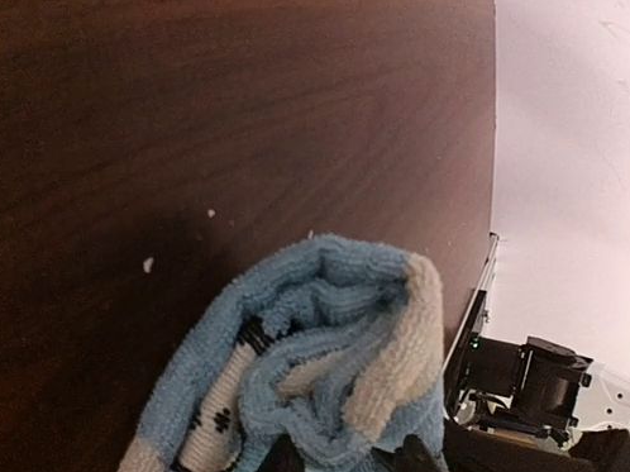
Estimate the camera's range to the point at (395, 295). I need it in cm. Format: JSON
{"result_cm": 9.6}

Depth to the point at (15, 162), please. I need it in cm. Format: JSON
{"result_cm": 5.9}

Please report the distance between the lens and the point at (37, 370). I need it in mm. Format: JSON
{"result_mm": 67}

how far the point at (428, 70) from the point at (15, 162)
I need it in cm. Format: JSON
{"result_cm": 21.6}

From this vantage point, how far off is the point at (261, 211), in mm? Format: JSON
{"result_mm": 120}

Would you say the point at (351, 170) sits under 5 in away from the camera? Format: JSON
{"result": false}

